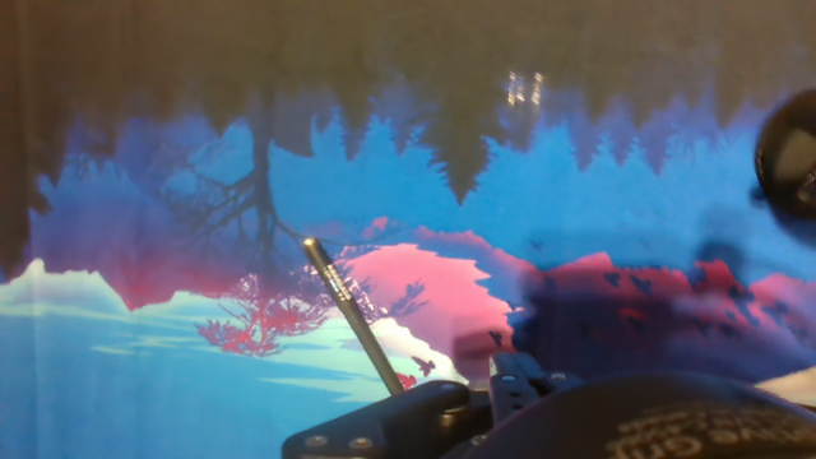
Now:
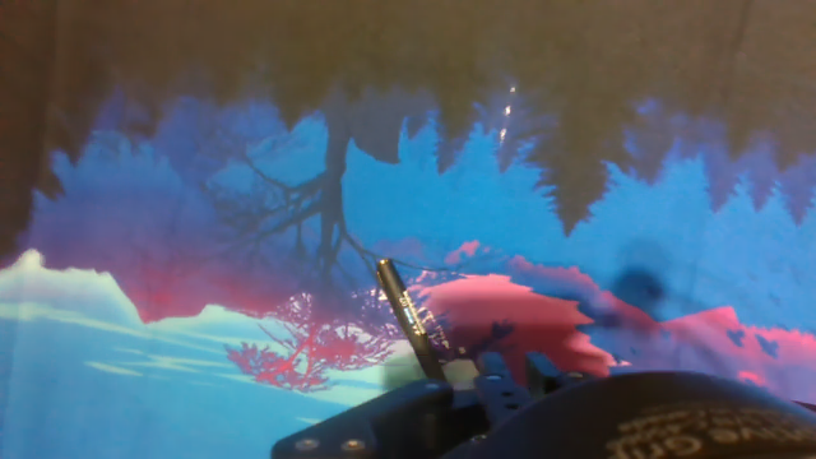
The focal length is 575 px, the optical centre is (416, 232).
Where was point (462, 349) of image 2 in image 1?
[384, 310]
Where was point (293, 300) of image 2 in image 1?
[243, 281]
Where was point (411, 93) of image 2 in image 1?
[315, 95]
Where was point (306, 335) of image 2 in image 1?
[257, 310]
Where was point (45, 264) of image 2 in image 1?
[47, 270]
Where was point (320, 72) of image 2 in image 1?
[239, 85]
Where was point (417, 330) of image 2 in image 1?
[342, 297]
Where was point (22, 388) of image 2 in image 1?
[43, 371]
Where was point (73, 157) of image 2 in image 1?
[53, 178]
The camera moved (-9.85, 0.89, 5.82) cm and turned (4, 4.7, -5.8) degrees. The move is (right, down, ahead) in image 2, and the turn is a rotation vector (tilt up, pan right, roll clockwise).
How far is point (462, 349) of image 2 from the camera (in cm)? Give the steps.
In image 1: (384, 310)
Lens distortion: small
Corrected for the turn = (384, 310) rotated by (-4, -4.7, 5.8) degrees = (326, 346)
Shift in x = 326 - 462 = -136 px
Pixels from centre = 326 - 416 = -90 px
Depth = (focal length * move right - pixels from centre * move ahead) / shift = (575 * (-9.85) - (-90) * 5.82) / (-136) = (-5663.75 - (-523.8)) / (-136) = -5139.95 / (-136) = 37.8 cm
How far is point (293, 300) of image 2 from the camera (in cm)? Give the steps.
In image 1: (243, 281)
Lens distortion: small
Corrected for the turn = (243, 281) rotated by (-4, -4.7, 5.8) degrees = (182, 303)
Shift in x = 182 - 293 = -111 px
Pixels from centre = 182 - 416 = -234 px
Depth = (focal length * move right - pixels from centre * move ahead) / shift = (575 * (-9.85) - (-234) * 5.82) / (-111) = (-5663.75 - (-1361.88)) / (-111) = -4301.87 / (-111) = 38.8 cm
